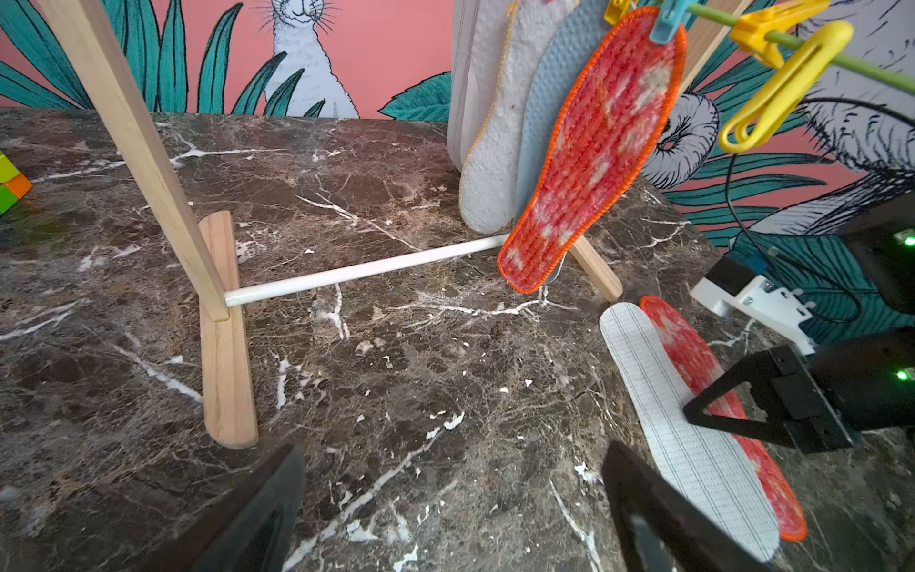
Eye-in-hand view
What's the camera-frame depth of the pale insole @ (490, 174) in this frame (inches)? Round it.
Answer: Around 14 inches.
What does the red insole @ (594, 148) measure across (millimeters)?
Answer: Approximately 74 millimeters.
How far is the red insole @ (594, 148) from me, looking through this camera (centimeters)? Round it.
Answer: Around 25 centimeters.
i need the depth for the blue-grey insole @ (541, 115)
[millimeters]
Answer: It's about 278 millimeters away.
